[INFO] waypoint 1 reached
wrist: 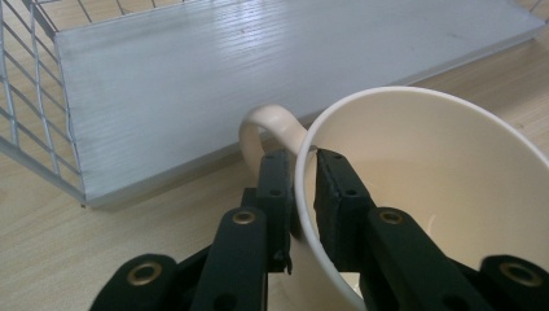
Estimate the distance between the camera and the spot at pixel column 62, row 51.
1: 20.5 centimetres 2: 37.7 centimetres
1: 20.5 centimetres
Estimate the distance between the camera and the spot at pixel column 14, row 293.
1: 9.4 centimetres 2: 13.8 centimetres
2: 13.8 centimetres
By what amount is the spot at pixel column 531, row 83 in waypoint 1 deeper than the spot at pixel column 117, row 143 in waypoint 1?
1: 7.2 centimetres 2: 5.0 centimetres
1: 7.2 centimetres
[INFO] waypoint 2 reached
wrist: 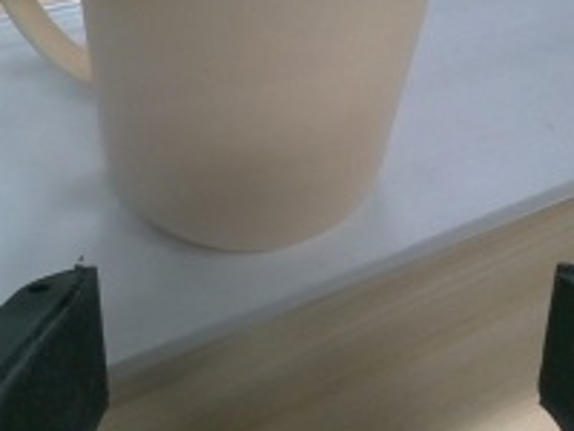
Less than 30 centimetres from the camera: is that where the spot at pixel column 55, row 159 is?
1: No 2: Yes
2: Yes
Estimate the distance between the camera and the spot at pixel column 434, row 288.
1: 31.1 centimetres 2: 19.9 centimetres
2: 19.9 centimetres
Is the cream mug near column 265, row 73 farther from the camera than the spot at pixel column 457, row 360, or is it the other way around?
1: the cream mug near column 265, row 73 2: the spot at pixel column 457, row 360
2: the spot at pixel column 457, row 360
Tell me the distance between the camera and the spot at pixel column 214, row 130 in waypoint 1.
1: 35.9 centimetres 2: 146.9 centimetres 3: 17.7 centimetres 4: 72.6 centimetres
3: 17.7 centimetres
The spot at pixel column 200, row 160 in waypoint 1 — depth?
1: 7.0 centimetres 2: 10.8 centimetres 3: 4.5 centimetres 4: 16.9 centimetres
4: 16.9 centimetres
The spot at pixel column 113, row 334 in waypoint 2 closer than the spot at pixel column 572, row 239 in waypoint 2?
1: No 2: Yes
2: Yes
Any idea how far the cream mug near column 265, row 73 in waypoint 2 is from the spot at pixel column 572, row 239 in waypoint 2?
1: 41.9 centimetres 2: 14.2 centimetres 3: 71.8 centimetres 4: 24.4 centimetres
2: 14.2 centimetres
